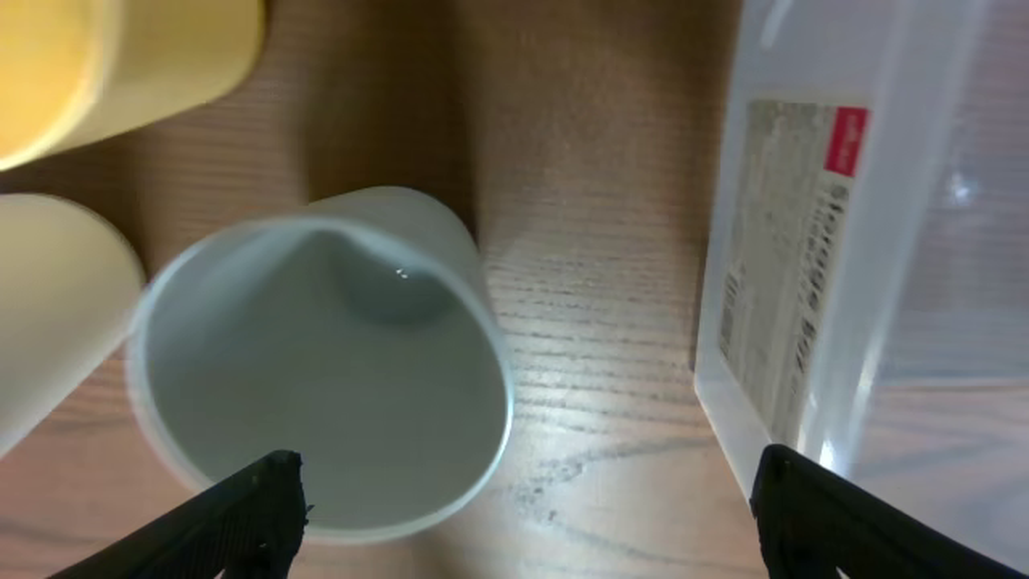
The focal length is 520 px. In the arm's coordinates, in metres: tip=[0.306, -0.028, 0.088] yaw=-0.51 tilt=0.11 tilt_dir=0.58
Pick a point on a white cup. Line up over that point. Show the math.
White cup: pixel (315, 344)
Going straight down, the gripper lands at: (503, 286)
Error right in the image ≈ -0.059 m
Error up in the image ≈ -0.008 m
Image right, in the arm's axes = (cos(yaw), sin(yaw)) = (cos(-0.51), sin(-0.51)) = (0.873, -0.488)
Image up, in the arm's axes = (-sin(yaw), cos(yaw)) = (0.488, 0.873)
Move = error right · image right + error up · image up = -0.059 · (0.873, -0.488) + (-0.008) · (0.488, 0.873) = (-0.055, 0.022) m
Goal = tip + move = (0.306, -0.028) + (-0.055, 0.022) = (0.251, -0.006) m
Distance to move = √((-0.055)² + 0.022²) = 0.059 m
Lined up before moving (within 0.02 m)? 0.059 ≥ 0.02, so no
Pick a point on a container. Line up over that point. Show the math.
Container: pixel (862, 361)
Going straight down, the gripper lands at: (503, 286)
Error right in the image ≈ 0.144 m
Error up in the image ≈ -0.034 m
Image right, in the arm's axes = (cos(yaw), sin(yaw)) = (cos(-0.51), sin(-0.51)) = (0.873, -0.488)
Image up, in the arm's axes = (-sin(yaw), cos(yaw)) = (0.488, 0.873)
Move = error right · image right + error up · image up = 0.144 · (0.873, -0.488) + (-0.034) · (0.488, 0.873) = (0.109, -0.100) m
Goal = tip + move = (0.306, -0.028) + (0.109, -0.100) = (0.415, -0.128) m
Distance to move = √(0.109² + (-0.100)²) = 0.148 m
Lined up before moving (within 0.02 m)? 0.148 ≥ 0.02, so no
